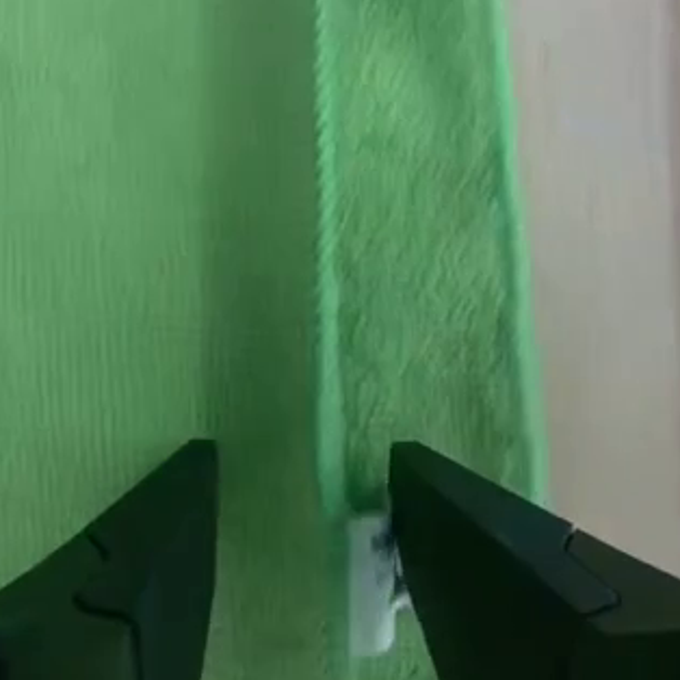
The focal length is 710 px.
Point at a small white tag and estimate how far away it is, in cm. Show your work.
Position in the image: (371, 581)
Endpoints: (376, 510), (379, 652)
Apparent size = sqrt((379 - 376)^2 + (652 - 510)^2) = 142 px
Real size ≈ 2.3 cm
Distance = focal length * real size / apparent size = 710 * 2.3 / 142 = 11.5 cm
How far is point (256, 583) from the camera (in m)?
0.112
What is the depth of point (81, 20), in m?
0.111
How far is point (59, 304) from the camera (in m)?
0.112
